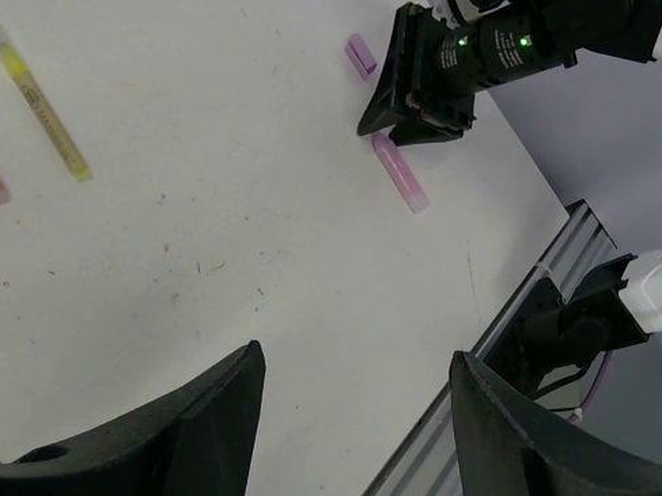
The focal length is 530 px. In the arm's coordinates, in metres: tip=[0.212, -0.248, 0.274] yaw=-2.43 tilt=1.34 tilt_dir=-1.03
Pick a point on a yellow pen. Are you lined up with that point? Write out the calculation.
Yellow pen: at (16, 68)
Spot straight below the gripper: (138, 451)
Offset right in the image ≈ -0.129 m
Offset up in the image ≈ 0.247 m
Image right, in the arm's axes = (cos(yaw), sin(yaw)) = (cos(-2.43), sin(-2.43)) = (-0.757, -0.653)
Image up, in the arm's axes = (-sin(yaw), cos(yaw)) = (0.653, -0.757)
Move = offset right * image right + offset up * image up = -0.129 * (-0.757, -0.653) + 0.247 * (0.653, -0.757) = (0.259, -0.103) m
Target = tip + move = (0.212, -0.248) + (0.259, -0.103) = (0.471, -0.351) m
Length of the move = sqrt(0.259^2 + (-0.103)^2) = 0.279 m
Lined up (within 0.02 m)? 0.279 >= 0.02, so no
